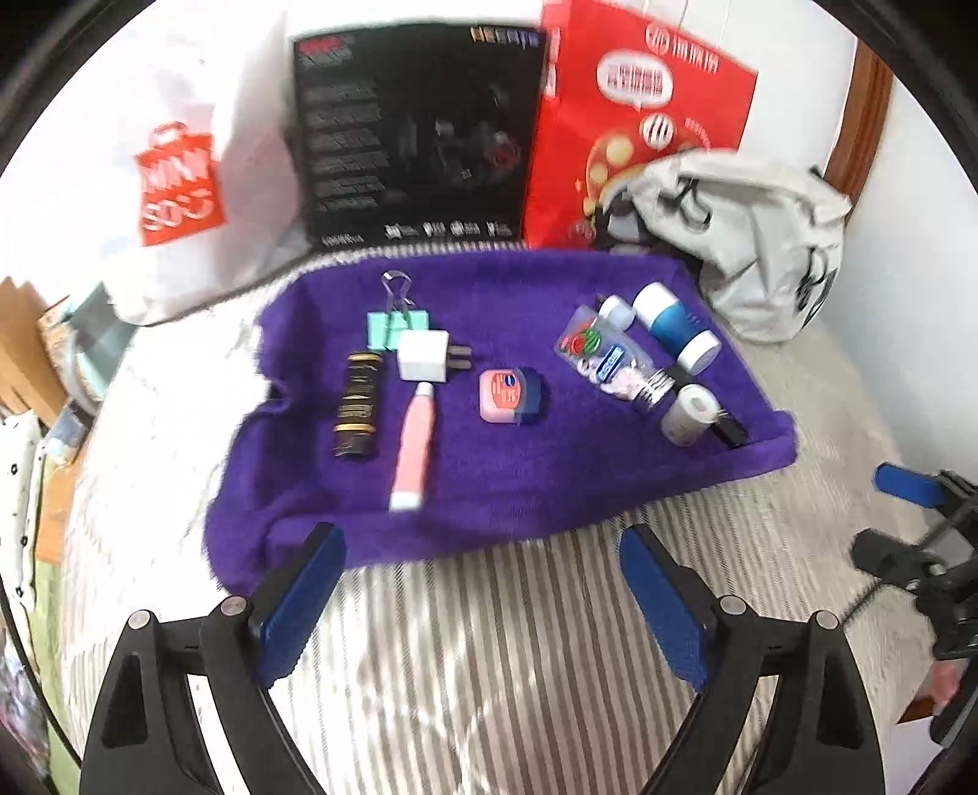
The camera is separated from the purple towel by 21.8 centimeters.
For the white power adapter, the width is 3.2 centimeters.
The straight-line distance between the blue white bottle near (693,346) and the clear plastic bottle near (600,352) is 8.0 centimeters.
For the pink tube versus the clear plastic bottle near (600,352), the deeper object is the clear plastic bottle.
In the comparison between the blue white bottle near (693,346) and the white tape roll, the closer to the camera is the white tape roll.
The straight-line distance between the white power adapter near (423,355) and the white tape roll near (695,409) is 17.2 centimeters.
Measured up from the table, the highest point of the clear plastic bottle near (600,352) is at 4.1 centimeters.
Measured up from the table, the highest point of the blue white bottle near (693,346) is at 4.1 centimeters.
